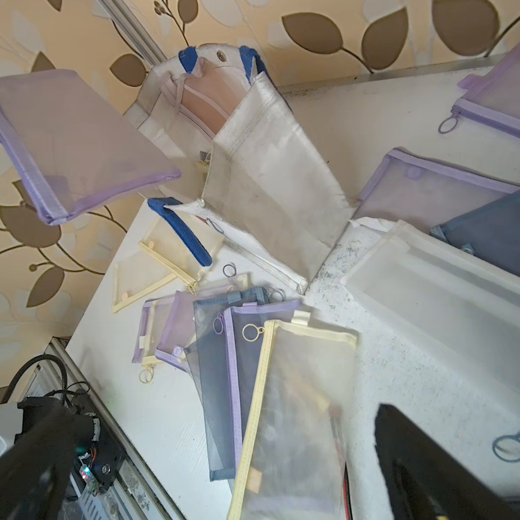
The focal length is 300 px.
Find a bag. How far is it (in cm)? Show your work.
Position in the image: (210, 105)
Edge pixels: (142, 84), (349, 217)
Size in pixels = sqrt((349 - 142)^2 + (217 - 84)^2) = 246 px
Real size ≈ 36.9 cm
Depth = focal length * real size / size in pixels = 300 * 36.9 / 246 = 45.0 cm
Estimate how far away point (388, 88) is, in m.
0.476
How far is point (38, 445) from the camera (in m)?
0.079
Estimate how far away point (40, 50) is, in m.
0.645
